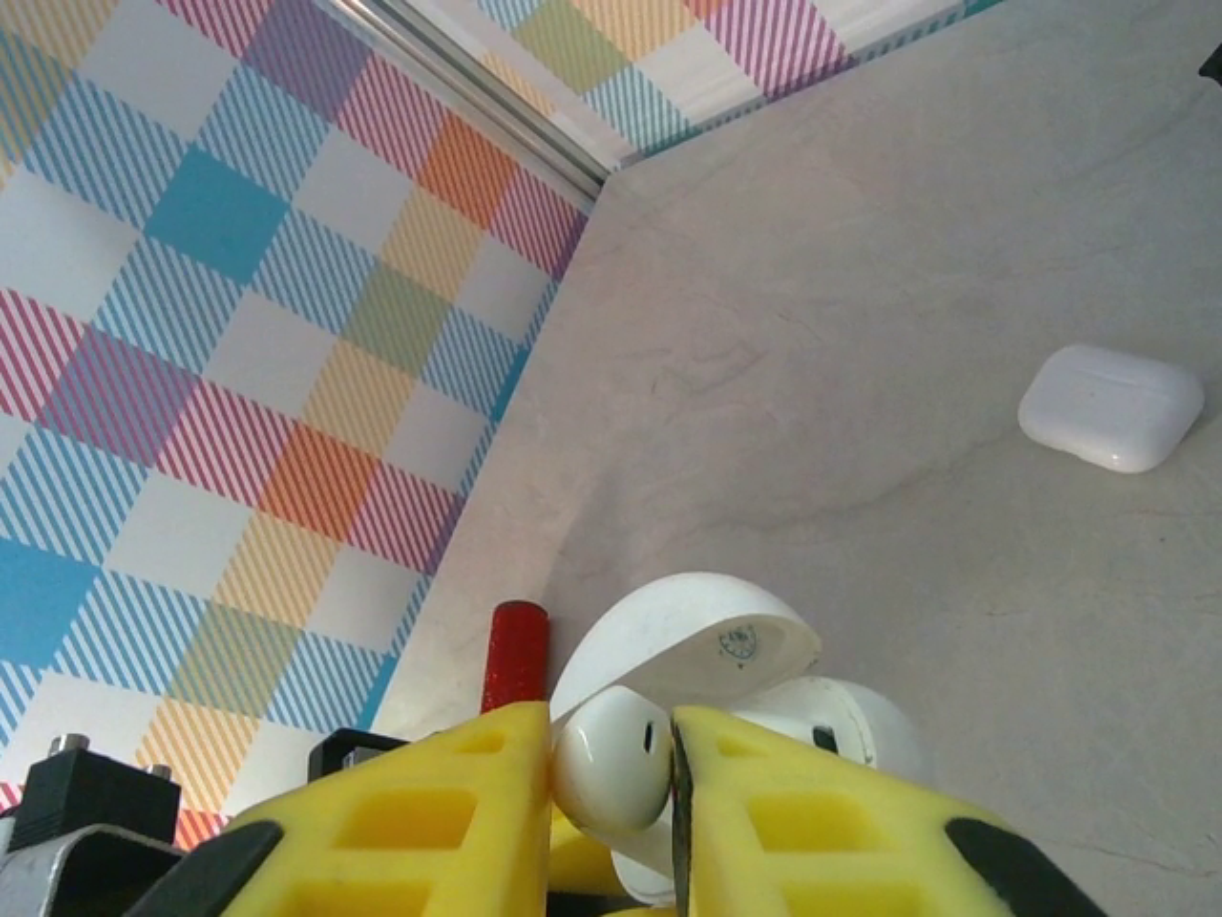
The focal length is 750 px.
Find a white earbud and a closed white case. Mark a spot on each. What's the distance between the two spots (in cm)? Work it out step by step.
White earbud: pixel (615, 759), depth ≈ 8.2 cm
Closed white case: pixel (1112, 405), depth ≈ 28.7 cm
Gap in the image plane ≈ 20.2 cm
Depth gap = 28.7 - 8.2 = 20.5 cm
Straight-line distance = √(gap in the image plane² + depth gap²) = √(20.2² + 20.5²) = 28.8 cm
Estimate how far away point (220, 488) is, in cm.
65.3
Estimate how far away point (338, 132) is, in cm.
69.7
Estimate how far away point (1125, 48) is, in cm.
37.3
